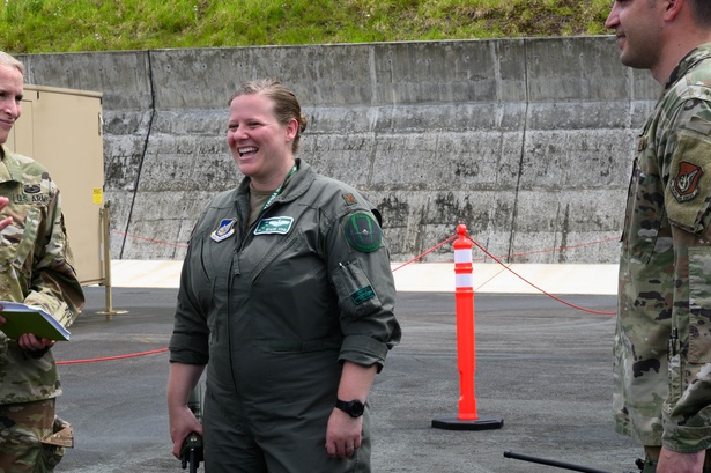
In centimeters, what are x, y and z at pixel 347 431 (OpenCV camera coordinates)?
(-2, 58, 379)

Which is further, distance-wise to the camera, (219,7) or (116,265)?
(219,7)

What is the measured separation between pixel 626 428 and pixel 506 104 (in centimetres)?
2142

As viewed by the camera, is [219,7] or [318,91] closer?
[318,91]

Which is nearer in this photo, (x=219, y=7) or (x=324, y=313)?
(x=324, y=313)

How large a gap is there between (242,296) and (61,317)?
74cm

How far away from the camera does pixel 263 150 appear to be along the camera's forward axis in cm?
403

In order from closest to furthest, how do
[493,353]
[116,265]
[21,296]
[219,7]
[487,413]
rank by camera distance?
[21,296] < [487,413] < [493,353] < [116,265] < [219,7]

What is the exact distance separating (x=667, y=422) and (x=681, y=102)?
77cm

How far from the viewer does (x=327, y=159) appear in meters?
25.0

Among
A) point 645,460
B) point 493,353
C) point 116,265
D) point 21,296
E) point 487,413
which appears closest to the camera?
point 645,460

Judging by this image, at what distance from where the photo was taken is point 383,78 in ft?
82.3

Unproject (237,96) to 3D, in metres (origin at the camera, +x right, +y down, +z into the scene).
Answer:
(-0.37, -0.44, 4.06)

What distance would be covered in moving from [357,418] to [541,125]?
20690mm

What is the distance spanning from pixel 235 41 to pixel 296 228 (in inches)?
1006

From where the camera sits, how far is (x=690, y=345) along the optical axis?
308 cm

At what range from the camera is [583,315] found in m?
16.0

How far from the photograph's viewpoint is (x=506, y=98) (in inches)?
966

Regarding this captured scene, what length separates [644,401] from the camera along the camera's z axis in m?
3.30

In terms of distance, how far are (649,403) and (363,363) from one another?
2.87 ft

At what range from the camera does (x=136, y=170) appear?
2554cm

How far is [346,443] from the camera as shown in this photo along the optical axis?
3802mm

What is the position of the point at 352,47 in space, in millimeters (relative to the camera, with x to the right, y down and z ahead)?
(-75, -3637, 25053)
